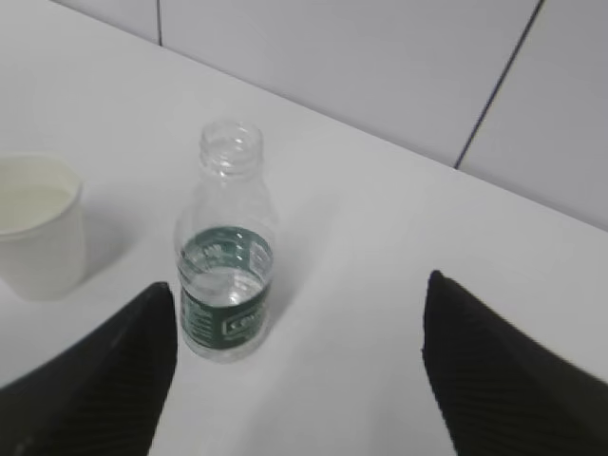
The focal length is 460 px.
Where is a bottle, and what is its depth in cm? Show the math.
Location: (226, 259)
Edges: (176, 240), (275, 240)
Apparent size = 275 - 176 = 99 px
True size ≈ 5.5 cm
Depth = focal length * true size / apparent size = 460 * 5.5 / 99 = 25.6 cm
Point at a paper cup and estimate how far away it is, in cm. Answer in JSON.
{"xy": [37, 227], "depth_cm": 28.2}
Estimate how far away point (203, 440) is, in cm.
28.7
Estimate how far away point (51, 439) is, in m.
0.061
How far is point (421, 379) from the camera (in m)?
0.333
